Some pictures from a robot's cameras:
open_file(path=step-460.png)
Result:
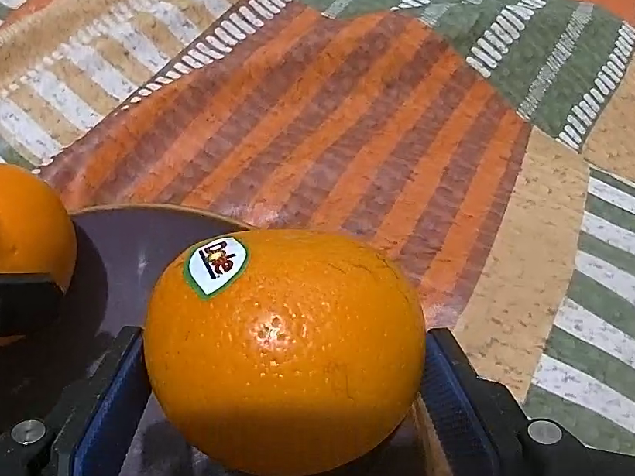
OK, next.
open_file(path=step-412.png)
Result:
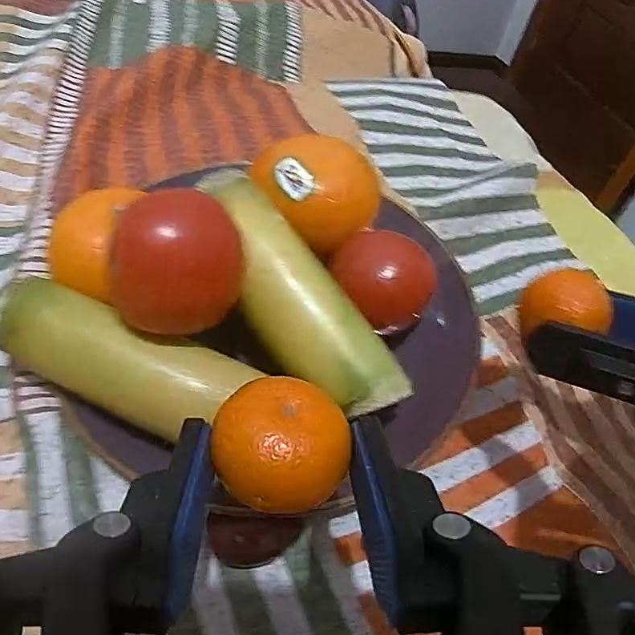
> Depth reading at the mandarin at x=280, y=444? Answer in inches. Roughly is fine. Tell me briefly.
Roughly 4 inches from the viewpoint.
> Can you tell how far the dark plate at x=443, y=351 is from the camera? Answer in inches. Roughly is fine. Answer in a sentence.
I'd estimate 8 inches.
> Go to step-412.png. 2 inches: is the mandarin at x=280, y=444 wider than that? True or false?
False
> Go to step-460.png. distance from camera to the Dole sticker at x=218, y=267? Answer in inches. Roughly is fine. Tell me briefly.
Estimated at 4 inches.
